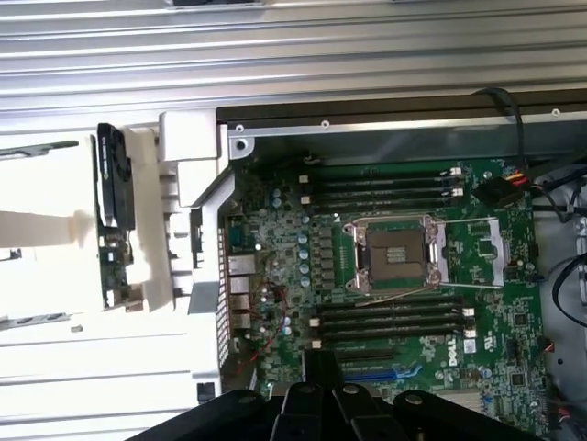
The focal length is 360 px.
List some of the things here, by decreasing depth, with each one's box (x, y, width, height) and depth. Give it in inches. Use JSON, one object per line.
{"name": "metal CPU socket", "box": [343, 215, 97, 79], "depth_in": 14.2}
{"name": "green computer motherboard", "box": [226, 159, 321, 276], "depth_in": 14.1}
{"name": "black power connector", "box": [473, 176, 51, 32], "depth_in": 8.9}

